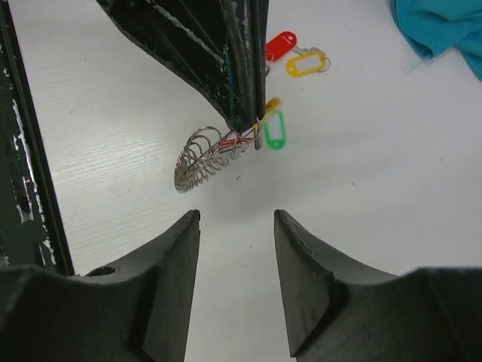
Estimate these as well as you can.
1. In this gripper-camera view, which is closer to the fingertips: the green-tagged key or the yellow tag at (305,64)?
The green-tagged key.
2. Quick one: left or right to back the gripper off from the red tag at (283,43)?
Left.
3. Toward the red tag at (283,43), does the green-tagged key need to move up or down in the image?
Up.
